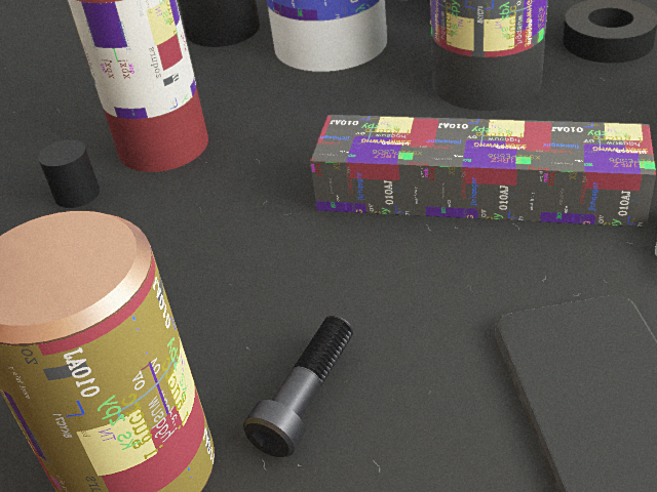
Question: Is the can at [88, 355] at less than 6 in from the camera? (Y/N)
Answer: N

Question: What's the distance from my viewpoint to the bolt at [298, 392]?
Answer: 14.5 in

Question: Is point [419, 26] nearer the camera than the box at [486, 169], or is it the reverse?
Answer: The box at [486, 169]

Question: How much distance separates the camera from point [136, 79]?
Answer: 19.7 in

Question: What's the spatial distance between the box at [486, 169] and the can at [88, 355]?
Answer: 9.9 in

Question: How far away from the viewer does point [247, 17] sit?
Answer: 26.2 in

